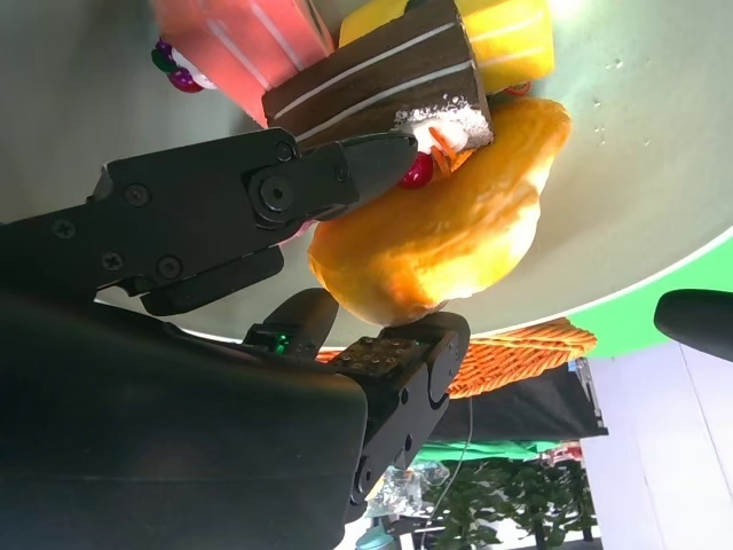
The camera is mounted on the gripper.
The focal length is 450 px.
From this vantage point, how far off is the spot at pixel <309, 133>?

about 0.128 m

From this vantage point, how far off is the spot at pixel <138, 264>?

about 0.071 m

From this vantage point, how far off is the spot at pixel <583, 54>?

about 0.167 m

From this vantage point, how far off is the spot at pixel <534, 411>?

about 1.006 m

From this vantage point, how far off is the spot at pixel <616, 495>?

about 2.150 m

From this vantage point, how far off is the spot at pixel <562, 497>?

about 3.595 m

